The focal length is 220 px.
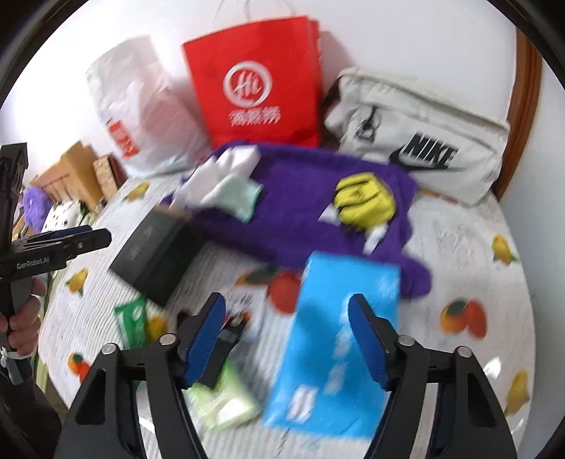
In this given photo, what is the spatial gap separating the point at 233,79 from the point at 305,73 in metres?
0.124

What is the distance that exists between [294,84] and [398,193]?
0.775ft

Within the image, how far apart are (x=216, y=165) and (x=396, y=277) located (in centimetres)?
28.1

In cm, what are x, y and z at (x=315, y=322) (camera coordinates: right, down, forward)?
(2.2, 6.4, 16.1)

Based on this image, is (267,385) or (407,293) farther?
(407,293)

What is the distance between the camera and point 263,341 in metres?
0.208

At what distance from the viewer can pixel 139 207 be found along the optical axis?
37.0 centimetres

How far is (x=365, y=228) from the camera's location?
25.0 cm

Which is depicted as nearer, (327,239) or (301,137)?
(327,239)

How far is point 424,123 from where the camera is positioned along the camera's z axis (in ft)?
0.815

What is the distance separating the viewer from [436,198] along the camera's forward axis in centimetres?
30.9

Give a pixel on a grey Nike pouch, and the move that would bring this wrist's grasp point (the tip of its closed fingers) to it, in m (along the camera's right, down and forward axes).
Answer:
[424,131], offset (0.208, -0.203, 0.124)

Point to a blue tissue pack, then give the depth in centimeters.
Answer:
(339, 339), 14.8 centimeters

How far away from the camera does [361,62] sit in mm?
309

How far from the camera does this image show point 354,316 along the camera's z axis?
0.105m

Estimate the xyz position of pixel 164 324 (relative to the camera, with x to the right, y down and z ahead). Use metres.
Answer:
(-0.152, 0.104, 0.223)

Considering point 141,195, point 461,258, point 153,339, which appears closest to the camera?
point 153,339

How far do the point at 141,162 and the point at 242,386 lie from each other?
0.458 meters

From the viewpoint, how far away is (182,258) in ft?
0.832
